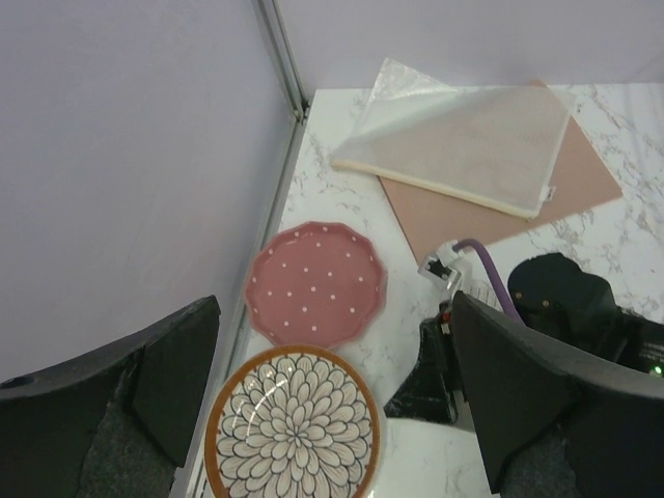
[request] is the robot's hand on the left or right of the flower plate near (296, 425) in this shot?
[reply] Right
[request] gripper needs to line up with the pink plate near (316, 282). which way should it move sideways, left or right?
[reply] Left
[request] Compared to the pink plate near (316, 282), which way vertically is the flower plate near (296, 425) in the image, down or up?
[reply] Down
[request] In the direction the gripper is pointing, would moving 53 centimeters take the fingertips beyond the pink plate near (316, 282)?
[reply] Yes
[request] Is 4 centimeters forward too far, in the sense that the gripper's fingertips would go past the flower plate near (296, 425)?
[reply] No
